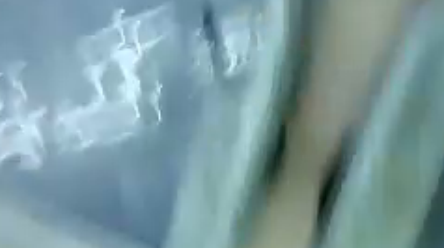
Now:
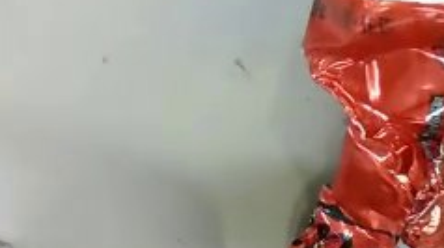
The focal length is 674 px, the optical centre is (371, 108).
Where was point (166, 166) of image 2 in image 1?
out of view
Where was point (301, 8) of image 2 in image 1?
out of view
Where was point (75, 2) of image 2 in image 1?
out of view
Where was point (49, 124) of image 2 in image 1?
out of view
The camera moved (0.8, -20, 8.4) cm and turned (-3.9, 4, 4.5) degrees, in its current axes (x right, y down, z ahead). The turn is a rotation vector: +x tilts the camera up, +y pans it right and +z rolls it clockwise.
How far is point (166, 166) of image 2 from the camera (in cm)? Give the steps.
Same point in image 1: out of view, so can't triangulate
Depth ≈ 20.9 cm
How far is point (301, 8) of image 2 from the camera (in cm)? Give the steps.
Same point in image 1: out of view, so can't triangulate
Depth ≈ 19.8 cm
